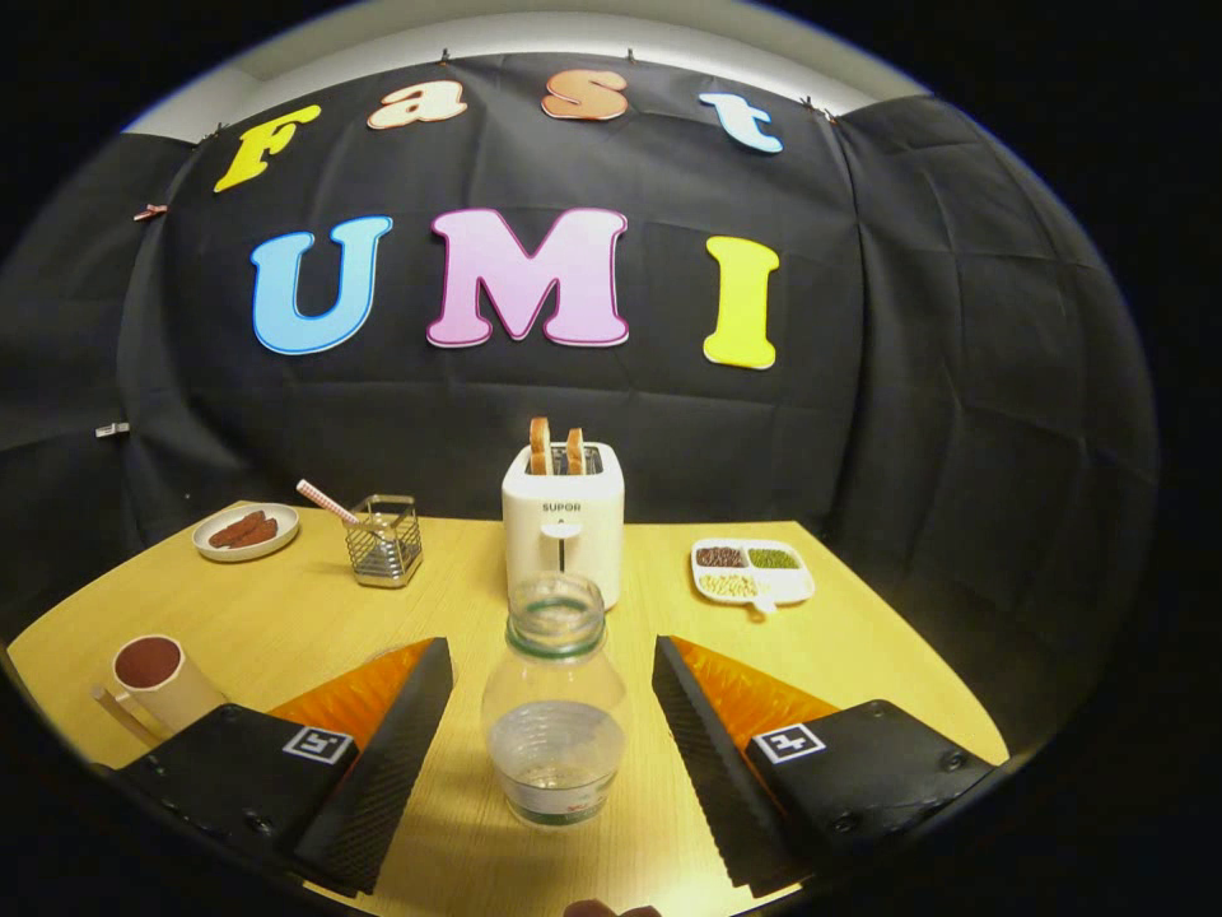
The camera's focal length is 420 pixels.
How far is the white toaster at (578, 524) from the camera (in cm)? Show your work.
Real size ≈ 11.2 cm
Edges: (504, 524), (623, 524)
Size in the image = 623 - 504 = 119 px
Distance = focal length × real size / size in the image = 420 × 11.2 / 119 = 39.5 cm
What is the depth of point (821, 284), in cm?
64.4
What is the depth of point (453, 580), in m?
0.48
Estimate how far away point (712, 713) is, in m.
0.09
